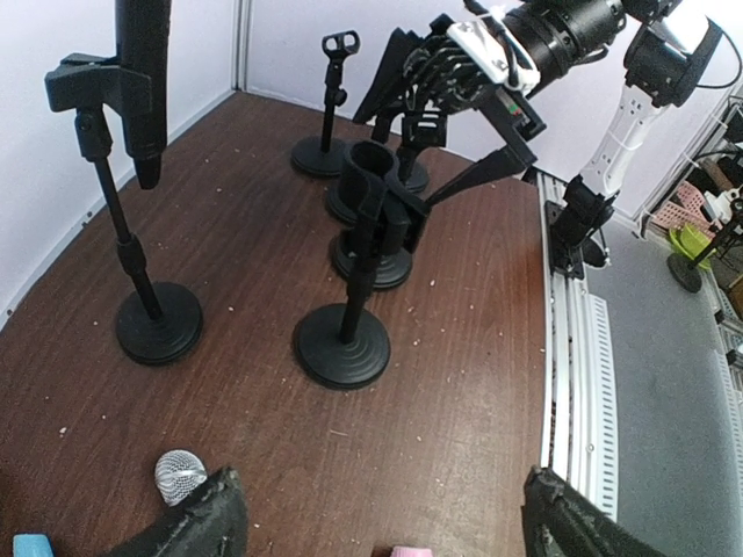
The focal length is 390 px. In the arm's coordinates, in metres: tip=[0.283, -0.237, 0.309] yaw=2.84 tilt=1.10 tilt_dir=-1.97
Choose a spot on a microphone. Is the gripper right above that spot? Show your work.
Microphone: pixel (143, 20)
Spot straight below the gripper: (327, 535)
Gap right in the picture ≈ -0.147 m
Gap up in the picture ≈ 0.194 m
Picture right, in the arm's axes = (cos(yaw), sin(yaw)) = (cos(2.84), sin(2.84)) = (-0.955, 0.297)
Picture up, in the arm's axes = (-sin(yaw), cos(yaw)) = (-0.297, -0.955)
Move = gap right × picture right + gap up × picture up = -0.147 × (-0.955, 0.297) + 0.194 × (-0.297, -0.955) = (0.083, -0.229) m
Goal = tip + move = (0.283, -0.237) + (0.083, -0.229) = (0.366, -0.466) m
Length of the move = √(0.083² + (-0.229)²) = 0.244 m
Lined up (within 0.02 m)? 0.244 ≥ 0.02, so no
